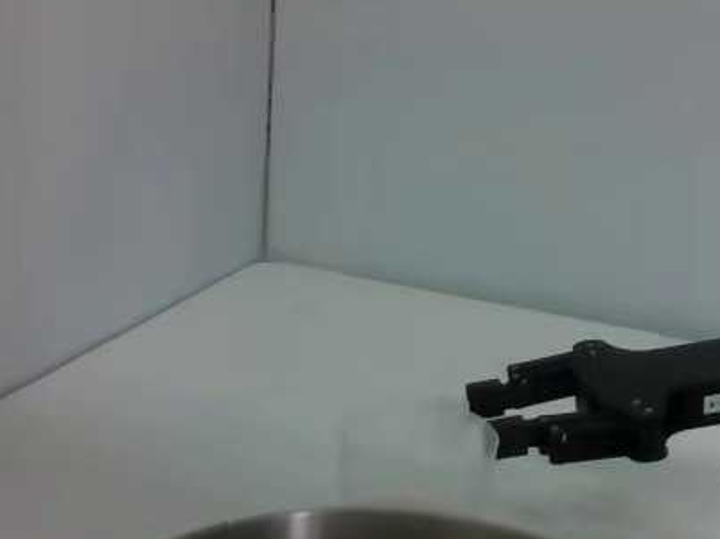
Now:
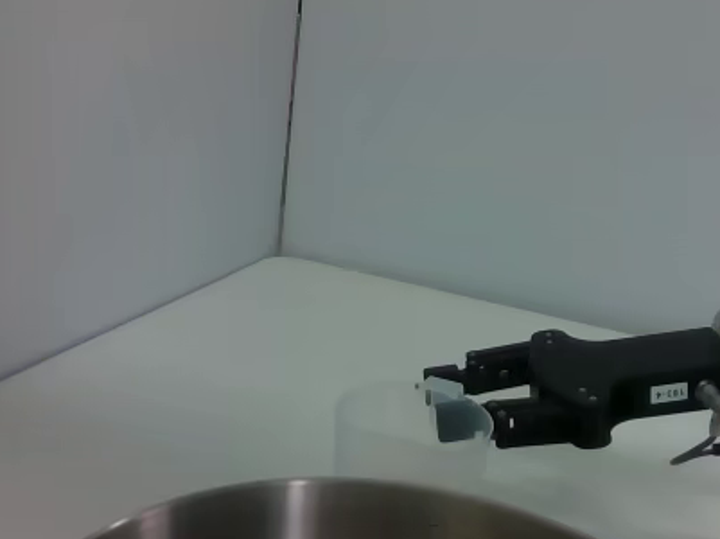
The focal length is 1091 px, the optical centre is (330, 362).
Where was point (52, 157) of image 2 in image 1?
[30, 174]
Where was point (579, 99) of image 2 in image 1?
[565, 91]
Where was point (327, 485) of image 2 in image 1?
[331, 516]
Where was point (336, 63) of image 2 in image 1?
[317, 63]
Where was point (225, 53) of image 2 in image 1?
[203, 57]
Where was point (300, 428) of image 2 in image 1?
[297, 442]
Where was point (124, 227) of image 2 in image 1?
[107, 241]
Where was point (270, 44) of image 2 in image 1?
[248, 46]
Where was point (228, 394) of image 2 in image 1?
[222, 409]
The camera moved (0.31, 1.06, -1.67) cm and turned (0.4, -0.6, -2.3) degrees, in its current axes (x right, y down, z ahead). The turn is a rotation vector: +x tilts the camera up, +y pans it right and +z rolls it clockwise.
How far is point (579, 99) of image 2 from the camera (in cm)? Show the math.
Same point in image 1: (565, 91)
Lens distortion: small
With the camera's turn undone = (565, 91) rotated by (-0.4, 0.6, 2.3) degrees = (587, 108)
Shift in y = 108 - 99 = 9 px, too small to triangulate
Depth by eye ≈ 84.4 cm
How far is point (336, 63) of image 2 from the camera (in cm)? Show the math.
Same point in image 1: (317, 63)
Lens distortion: small
With the camera's turn undone = (317, 63) rotated by (-0.4, 0.6, 2.3) degrees = (340, 71)
Shift in y = 71 - 63 = 8 px, too small to triangulate
Depth by eye ≈ 91.2 cm
